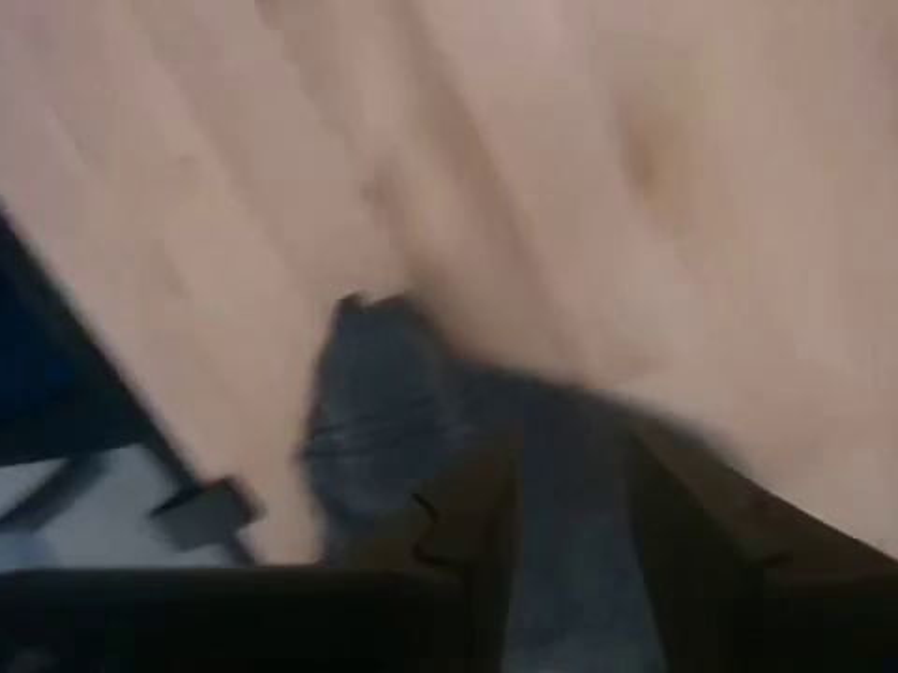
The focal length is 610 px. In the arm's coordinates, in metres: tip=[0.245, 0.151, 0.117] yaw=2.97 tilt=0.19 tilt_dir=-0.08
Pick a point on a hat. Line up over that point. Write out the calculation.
Hat: pixel (393, 421)
Going straight down, the gripper lands at: (614, 262)
Gap right in the picture ≈ -0.071 m
Gap up in the picture ≈ -0.047 m
Picture right, in the arm's axes = (cos(yaw), sin(yaw)) = (cos(2.97), sin(2.97)) = (-0.985, 0.171)
Picture up, in the arm's axes = (-sin(yaw), cos(yaw)) = (-0.171, -0.985)
Move = gap right * picture right + gap up * picture up = -0.071 * (-0.985, 0.171) + (-0.047) * (-0.171, -0.985) = (0.078, 0.034) m
Goal = tip + move = (0.245, 0.151) + (0.078, 0.034) = (0.323, 0.185) m
Length of the move = sqrt(0.078^2 + 0.034^2) = 0.085 m
Already lined up (within 0.02 m)? 0.085 >= 0.02, so no
